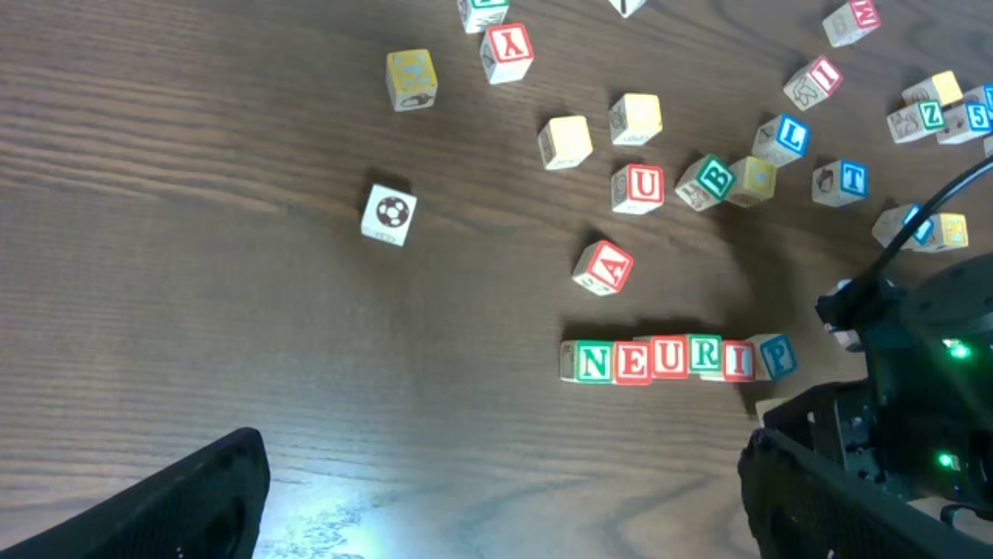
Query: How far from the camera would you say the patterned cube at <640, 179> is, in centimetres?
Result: Its depth is about 38.8cm.
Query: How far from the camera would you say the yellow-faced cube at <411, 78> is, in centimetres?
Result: Its depth is about 35.5cm.
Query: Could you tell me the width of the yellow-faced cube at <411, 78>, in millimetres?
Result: The yellow-faced cube at <411, 78>: about 34mm.
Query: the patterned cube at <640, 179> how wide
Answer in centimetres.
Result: My estimate is 3.9cm.
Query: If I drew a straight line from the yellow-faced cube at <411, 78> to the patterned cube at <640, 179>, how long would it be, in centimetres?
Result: Best guess: 18.5cm.
